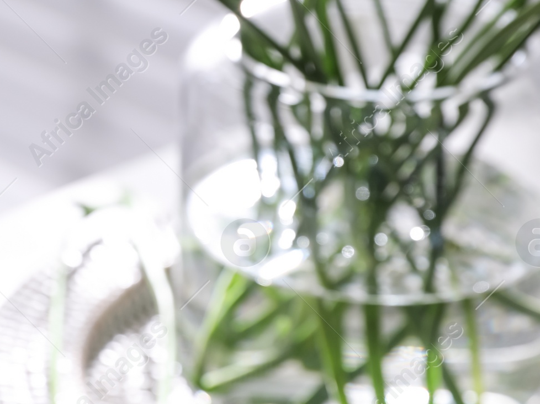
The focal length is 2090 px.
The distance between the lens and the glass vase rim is 75cm.
